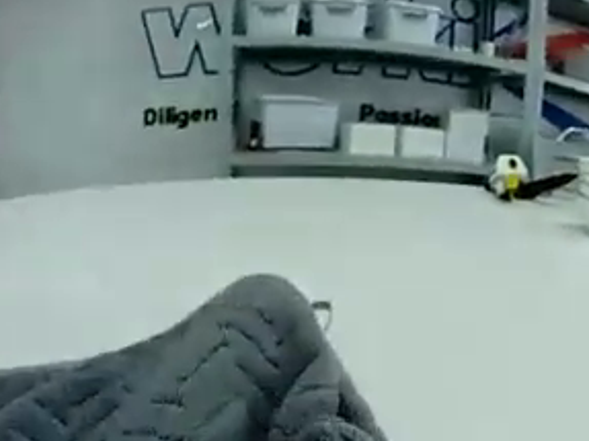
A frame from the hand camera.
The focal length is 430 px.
- Quick one: depth of the point at (429, 46)?
- 1.98 m.
- which is deeper the point at (159, 74) or the point at (546, 396)
- The point at (159, 74).
- The point at (312, 191) or the point at (464, 44), which one's closer?
- The point at (312, 191).
- Measure the straight-line distance from the point at (312, 191) to the point at (546, 396).
- 0.62 m.
- I want to know how far the point at (497, 27) is from the camera.
- 2.43 m.
- Give the depth of the point at (282, 126) relative to the camera.
- 2.20 m.
- Can you measure the point at (282, 126) to the point at (497, 27)?
- 1.58 m.
- Report the point-to-point distance between the point at (429, 46) and the point at (464, 44).
- 0.71 m.
